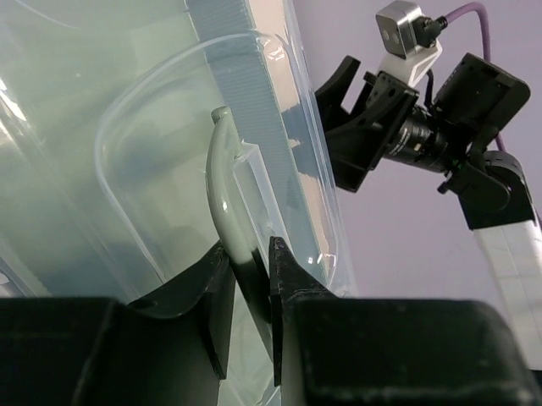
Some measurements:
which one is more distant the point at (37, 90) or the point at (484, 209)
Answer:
the point at (484, 209)
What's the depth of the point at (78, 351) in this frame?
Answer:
0.031 m
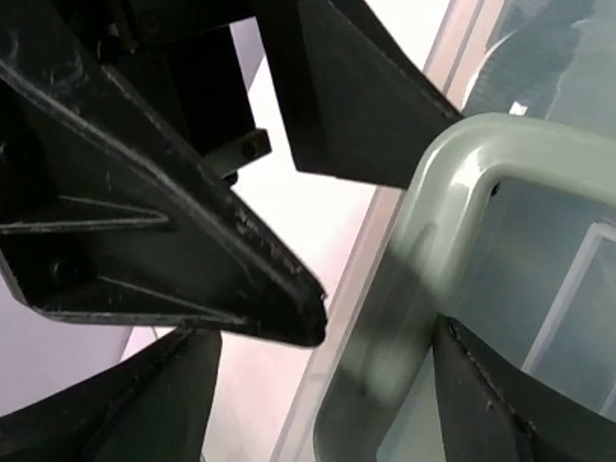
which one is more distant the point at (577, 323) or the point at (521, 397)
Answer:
the point at (577, 323)
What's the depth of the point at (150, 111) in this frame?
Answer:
0.121 m
